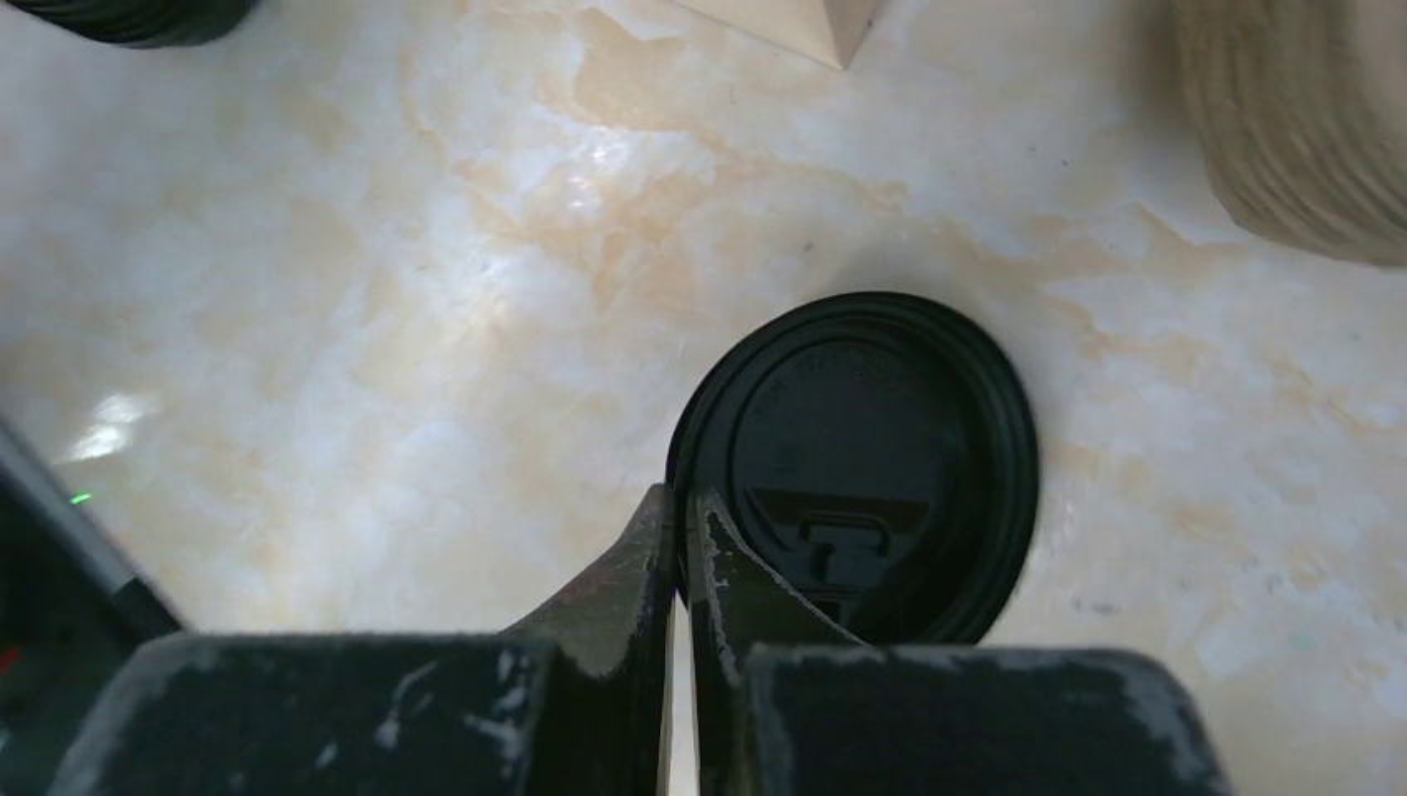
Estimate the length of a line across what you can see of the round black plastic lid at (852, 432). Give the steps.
Real span ≈ 8.7 cm
Endpoints: (737, 346), (1023, 562)
Span in pixels = √((1023 − 737)² + (562 − 346)²) = 358 px
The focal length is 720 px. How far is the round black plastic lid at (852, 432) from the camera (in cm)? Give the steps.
Depth = focal length × real span ÷ span in pixels = 720 × 8.7 ÷ 358 = 17.5 cm
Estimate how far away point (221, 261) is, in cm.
23.2
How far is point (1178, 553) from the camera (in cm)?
18.0
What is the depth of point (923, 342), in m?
0.17
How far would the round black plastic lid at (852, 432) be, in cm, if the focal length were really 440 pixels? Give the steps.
Depth = focal length × real span ÷ span in pixels = 440 × 8.7 ÷ 358 = 10.7 cm
